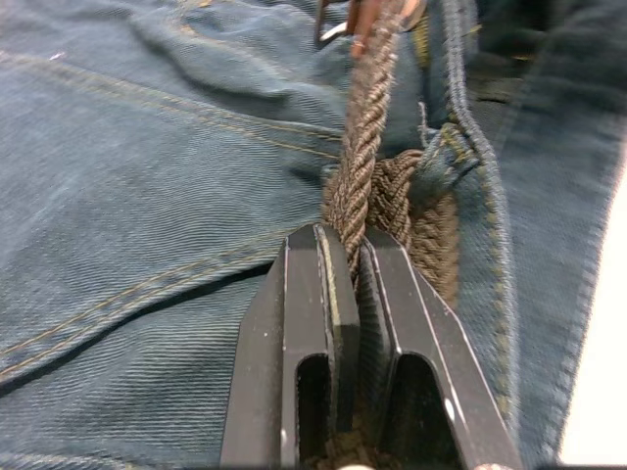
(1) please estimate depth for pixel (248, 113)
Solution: 16.5 centimetres
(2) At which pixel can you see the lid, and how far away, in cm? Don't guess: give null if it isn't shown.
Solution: null
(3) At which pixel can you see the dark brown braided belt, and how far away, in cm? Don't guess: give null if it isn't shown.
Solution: (364, 126), 8.4 centimetres
